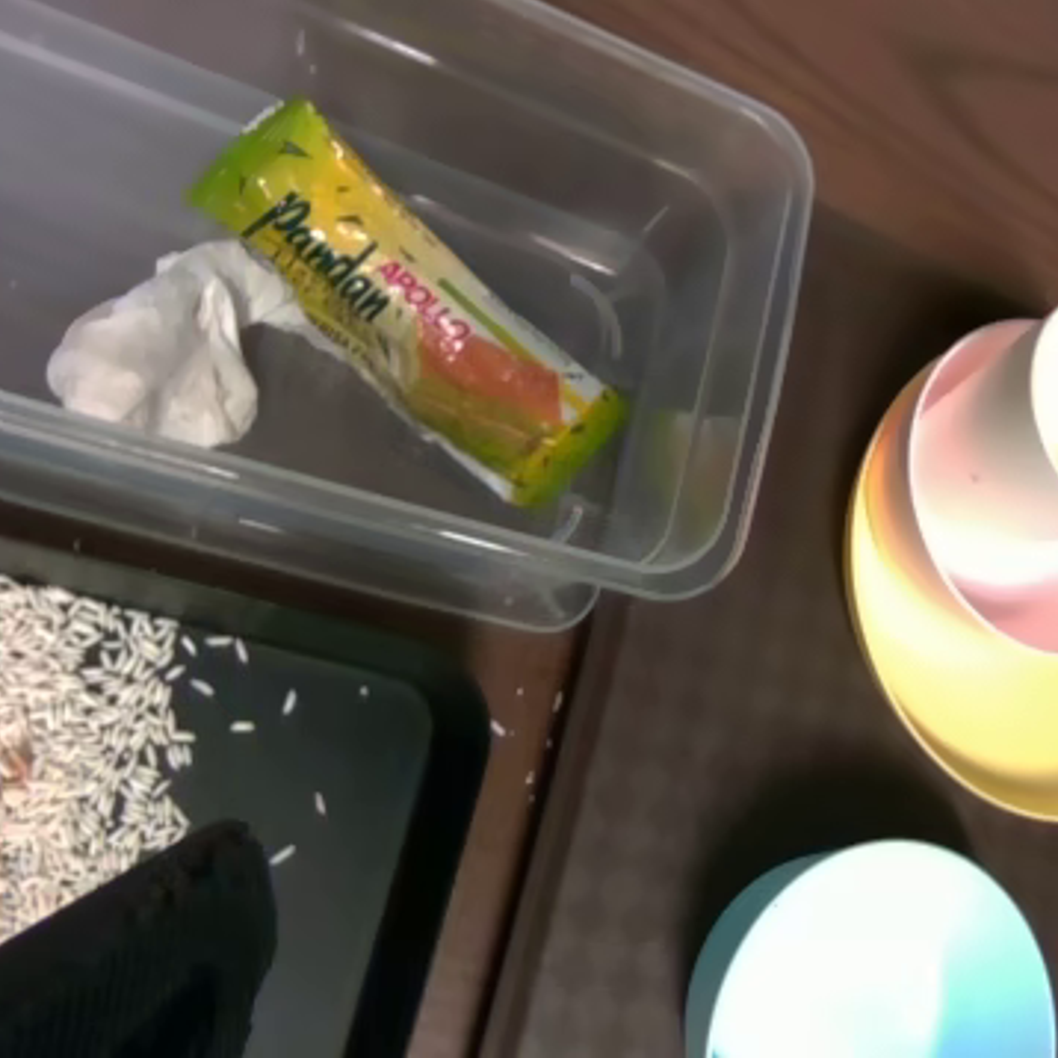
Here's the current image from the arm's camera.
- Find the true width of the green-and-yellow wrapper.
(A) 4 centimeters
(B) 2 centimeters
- (A) 4 centimeters
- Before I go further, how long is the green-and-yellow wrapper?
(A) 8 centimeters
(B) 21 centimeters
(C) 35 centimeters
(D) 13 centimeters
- (D) 13 centimeters
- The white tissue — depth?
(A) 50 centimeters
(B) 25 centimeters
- (B) 25 centimeters
